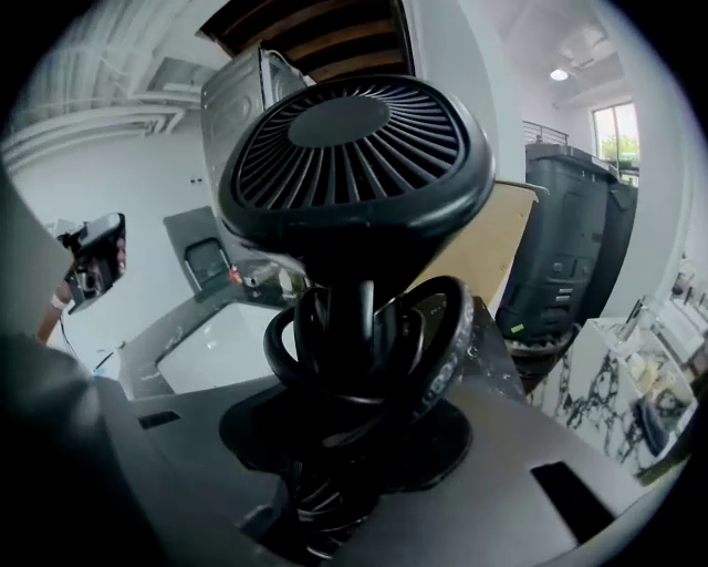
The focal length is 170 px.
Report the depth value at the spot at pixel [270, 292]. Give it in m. It's about 0.509 metres away.
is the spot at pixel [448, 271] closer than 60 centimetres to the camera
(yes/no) Yes
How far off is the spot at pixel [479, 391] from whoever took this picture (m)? Close to 0.175 metres.
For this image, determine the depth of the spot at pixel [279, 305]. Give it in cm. About 44.4 centimetres from the camera.
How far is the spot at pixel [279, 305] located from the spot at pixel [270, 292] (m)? 0.095 metres
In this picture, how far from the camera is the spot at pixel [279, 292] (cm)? 50.1 centimetres from the camera.
